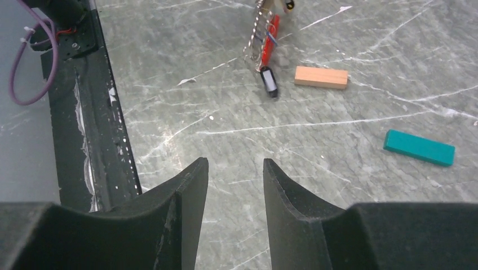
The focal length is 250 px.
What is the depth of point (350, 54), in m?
0.384
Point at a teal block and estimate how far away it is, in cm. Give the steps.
Position in the image: (430, 151)
Opposite edges: (417, 158), (422, 137)
Span in the image = √((422 - 417)² + (158 - 137)²) = 22 px
Real span ≈ 2.8 cm
Depth = focal length × real span / span in the image = 250 × 2.8 / 22 = 31.8 cm
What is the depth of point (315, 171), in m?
0.325
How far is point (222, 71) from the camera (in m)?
0.407
